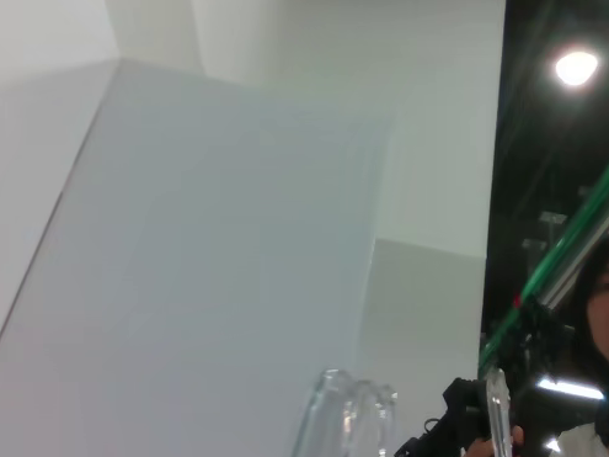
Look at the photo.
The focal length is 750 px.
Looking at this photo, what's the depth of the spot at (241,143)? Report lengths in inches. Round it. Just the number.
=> 39
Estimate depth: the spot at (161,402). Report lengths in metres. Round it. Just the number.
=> 0.80
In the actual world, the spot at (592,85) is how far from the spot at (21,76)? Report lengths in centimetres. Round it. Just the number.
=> 360
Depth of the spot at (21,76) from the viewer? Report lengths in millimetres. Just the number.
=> 779
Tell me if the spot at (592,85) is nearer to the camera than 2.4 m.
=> no
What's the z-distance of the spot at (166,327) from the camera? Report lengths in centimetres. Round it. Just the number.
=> 85
